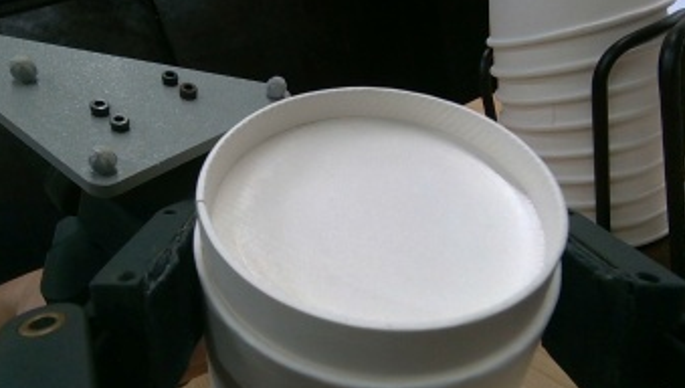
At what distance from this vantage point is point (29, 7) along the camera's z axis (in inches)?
36.40

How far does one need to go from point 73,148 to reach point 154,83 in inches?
1.13

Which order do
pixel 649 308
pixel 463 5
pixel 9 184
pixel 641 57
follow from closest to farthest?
pixel 649 308 → pixel 641 57 → pixel 9 184 → pixel 463 5

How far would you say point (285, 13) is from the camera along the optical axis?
3.893 ft

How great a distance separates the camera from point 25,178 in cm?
93.9

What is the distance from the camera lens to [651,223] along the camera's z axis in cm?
24.0

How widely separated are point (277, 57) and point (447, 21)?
0.540 m

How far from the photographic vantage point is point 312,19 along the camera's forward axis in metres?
1.222

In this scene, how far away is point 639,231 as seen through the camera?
24.0cm

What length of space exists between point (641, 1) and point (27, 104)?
0.241 meters

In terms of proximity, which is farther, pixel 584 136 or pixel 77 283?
pixel 584 136

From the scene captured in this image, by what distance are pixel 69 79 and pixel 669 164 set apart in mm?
224

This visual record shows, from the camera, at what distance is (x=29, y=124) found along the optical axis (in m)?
0.092

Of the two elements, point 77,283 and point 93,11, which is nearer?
point 77,283

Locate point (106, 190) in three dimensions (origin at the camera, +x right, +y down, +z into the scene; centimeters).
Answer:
(-4.9, -0.1, 8.8)

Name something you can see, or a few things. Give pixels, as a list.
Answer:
- cup (372, 223)

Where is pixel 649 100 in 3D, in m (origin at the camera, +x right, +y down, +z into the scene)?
(0.146, -0.045, 0.215)

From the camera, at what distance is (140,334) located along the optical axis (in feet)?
0.203
